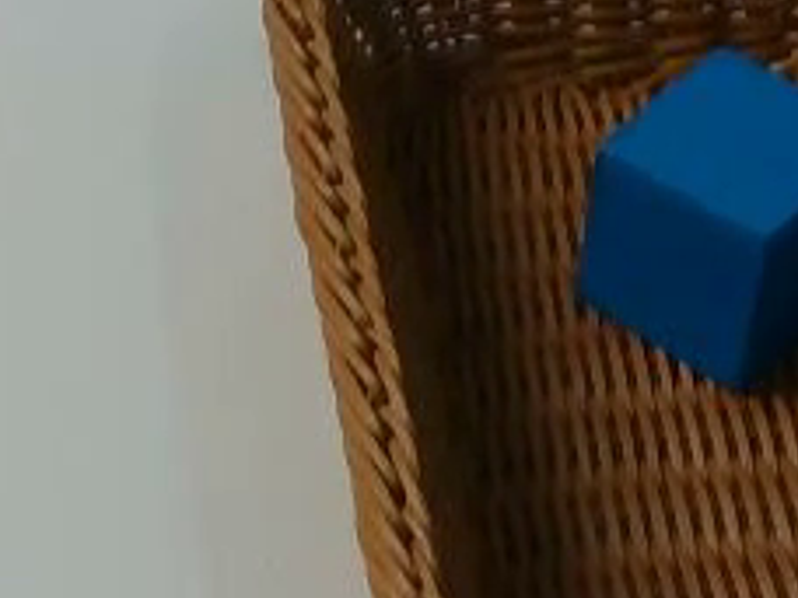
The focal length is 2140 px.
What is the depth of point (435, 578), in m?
0.423
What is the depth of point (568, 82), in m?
0.615
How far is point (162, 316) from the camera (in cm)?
56.8
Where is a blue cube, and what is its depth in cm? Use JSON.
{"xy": [729, 208], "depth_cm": 49.7}
